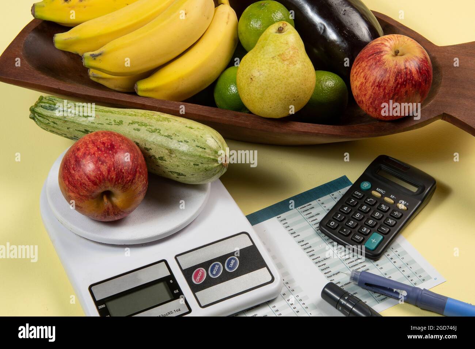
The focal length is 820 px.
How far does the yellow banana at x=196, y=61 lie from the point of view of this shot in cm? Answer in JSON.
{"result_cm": 82.3}
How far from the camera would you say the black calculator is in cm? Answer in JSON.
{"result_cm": 78.0}
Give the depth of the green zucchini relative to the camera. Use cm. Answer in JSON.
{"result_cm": 74.3}
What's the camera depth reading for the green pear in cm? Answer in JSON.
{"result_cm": 75.5}
